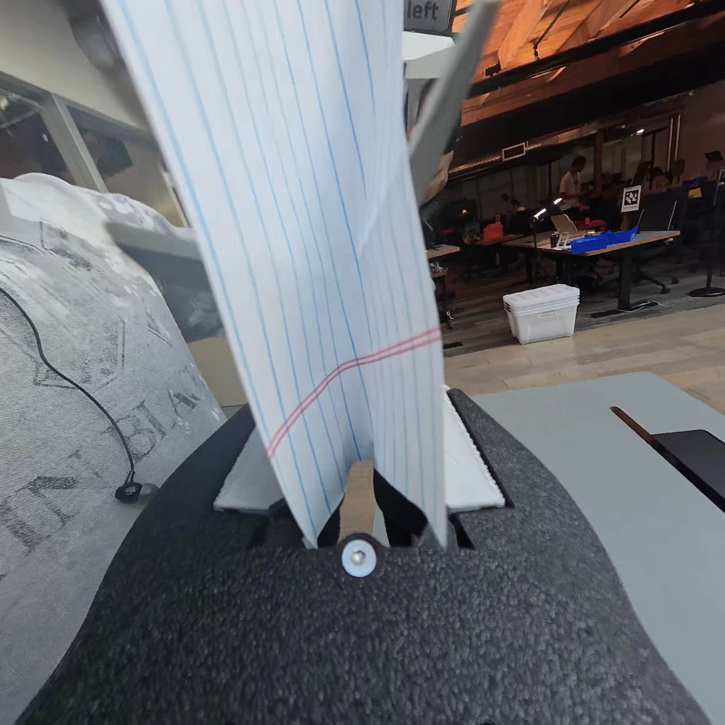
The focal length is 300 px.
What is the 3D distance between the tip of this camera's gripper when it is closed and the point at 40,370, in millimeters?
191

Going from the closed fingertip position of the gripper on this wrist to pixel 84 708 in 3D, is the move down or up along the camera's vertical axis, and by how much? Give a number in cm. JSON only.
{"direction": "down", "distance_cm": 5.7}

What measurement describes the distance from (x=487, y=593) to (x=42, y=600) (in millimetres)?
208

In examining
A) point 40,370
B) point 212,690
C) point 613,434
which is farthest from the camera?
point 613,434

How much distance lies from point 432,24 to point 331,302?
292mm

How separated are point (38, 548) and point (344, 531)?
1.33m

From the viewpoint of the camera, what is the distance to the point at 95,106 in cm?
182.8

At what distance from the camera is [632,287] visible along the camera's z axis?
3694 millimetres

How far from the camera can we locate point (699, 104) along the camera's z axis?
188.60 inches

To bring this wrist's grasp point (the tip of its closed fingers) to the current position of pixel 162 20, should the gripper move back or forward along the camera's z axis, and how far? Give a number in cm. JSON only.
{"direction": "back", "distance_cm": 11.2}

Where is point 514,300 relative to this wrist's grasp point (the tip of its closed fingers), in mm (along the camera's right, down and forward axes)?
(1449, -576, 2741)

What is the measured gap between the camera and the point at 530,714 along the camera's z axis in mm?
37

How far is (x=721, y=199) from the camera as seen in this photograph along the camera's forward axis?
3.09m

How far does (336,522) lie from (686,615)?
0.59 m

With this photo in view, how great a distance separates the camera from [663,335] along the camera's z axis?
8.101 feet

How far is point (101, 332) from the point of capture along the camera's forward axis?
0.752 ft

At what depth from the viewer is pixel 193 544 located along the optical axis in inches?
2.25

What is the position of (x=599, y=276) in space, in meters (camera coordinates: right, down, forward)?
(3.038, -1.101, 3.900)

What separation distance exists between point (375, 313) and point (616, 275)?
539.1cm

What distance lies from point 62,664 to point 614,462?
814mm

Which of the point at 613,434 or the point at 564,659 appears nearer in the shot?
the point at 564,659

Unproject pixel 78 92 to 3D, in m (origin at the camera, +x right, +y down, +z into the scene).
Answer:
(-1.622, -1.540, 1.736)

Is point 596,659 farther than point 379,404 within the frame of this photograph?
No

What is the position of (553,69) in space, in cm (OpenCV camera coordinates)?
(284.0, -435.8, 452.6)

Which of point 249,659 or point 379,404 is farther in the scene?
point 379,404

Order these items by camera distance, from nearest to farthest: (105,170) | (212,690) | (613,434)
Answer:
(212,690), (613,434), (105,170)

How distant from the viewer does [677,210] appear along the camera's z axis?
3.17m
